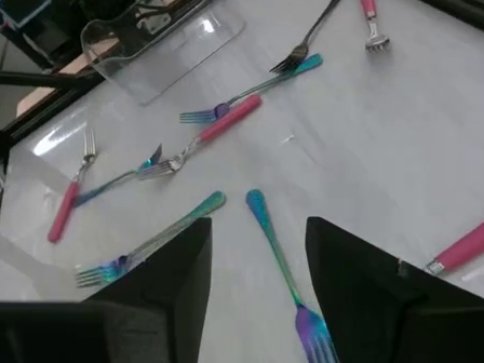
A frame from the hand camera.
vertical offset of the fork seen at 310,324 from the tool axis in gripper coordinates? 16.6 centimeters down
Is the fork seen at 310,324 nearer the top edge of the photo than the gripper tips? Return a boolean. False
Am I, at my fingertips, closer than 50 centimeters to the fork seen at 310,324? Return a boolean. True
